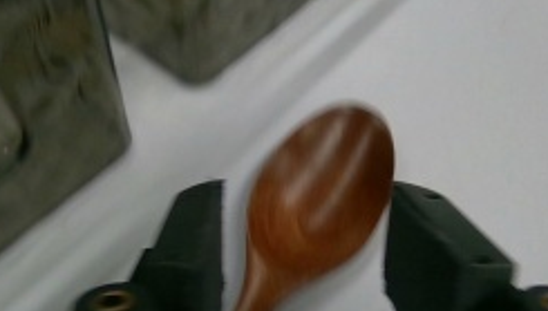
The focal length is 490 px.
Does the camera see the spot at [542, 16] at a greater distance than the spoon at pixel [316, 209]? Yes.
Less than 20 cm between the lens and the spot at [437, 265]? Yes.
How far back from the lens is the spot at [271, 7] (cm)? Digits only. 19.9
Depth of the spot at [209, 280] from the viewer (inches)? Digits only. 3.1
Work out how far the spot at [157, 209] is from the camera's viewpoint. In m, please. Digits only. 0.165
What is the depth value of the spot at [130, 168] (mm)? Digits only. 173
